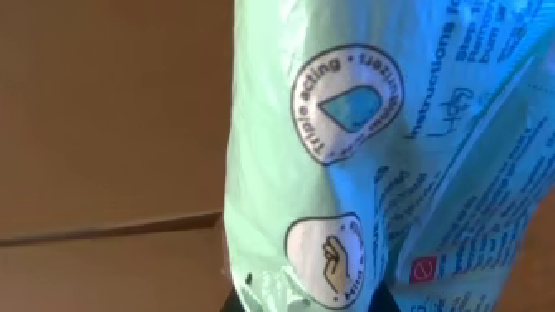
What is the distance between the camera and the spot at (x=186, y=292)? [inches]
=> 28.4
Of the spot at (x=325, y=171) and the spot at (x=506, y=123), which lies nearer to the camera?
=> spot at (x=325, y=171)
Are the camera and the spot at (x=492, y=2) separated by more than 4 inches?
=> Nope
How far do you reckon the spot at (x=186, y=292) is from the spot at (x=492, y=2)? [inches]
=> 27.4
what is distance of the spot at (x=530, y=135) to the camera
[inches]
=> 3.8
